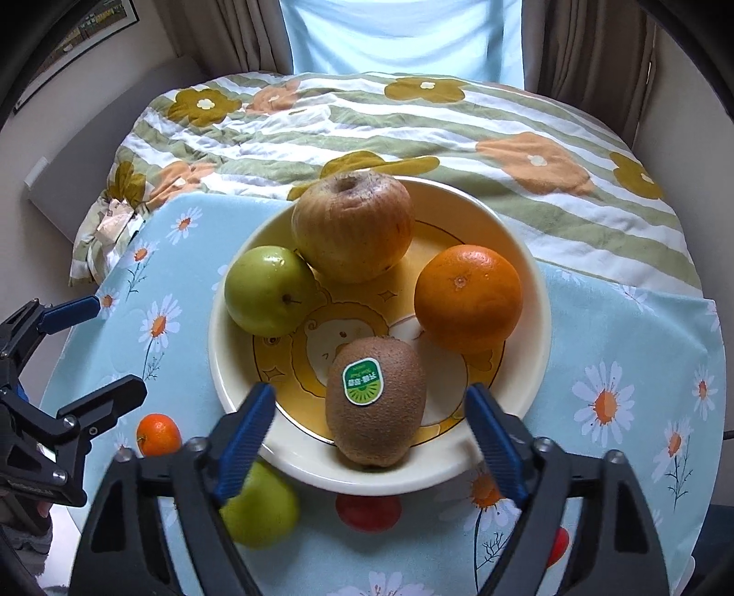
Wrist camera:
Prompt: depth check: moving the bowl at (378,307) to the brown kiwi, does it go closer to the camera or farther from it?
Response: Closer

Prompt: The brown kiwi narrower than 1.2 inches?
Response: No

Prompt: Tell me whether the bowl at (378,307) needs to go down or up in the image to reach the brown kiwi.
Response: Down

Prompt: When the brown kiwi is moved to the large orange at (467,303), is the motion up or down in the image?
Response: Up

